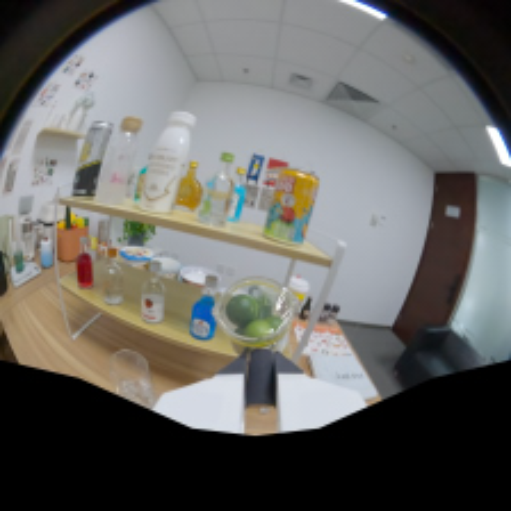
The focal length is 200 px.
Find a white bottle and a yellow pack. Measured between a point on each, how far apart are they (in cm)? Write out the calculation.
White bottle: at (169, 160), depth ≈ 21.6 cm
Yellow pack: at (290, 206), depth ≈ 22.6 cm
Offset in the image plane ≈ 16.3 cm
Depth offset = 22.6 - 21.6 = 1.0 cm
Straight-line distance = √(offset in the image plane² + depth offset²) = √(16.3² + 1.0²) = 16.3 cm
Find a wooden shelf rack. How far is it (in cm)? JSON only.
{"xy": [172, 222], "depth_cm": 21.8}
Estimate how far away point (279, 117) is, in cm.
177.1
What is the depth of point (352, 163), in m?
1.891
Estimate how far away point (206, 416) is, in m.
0.052
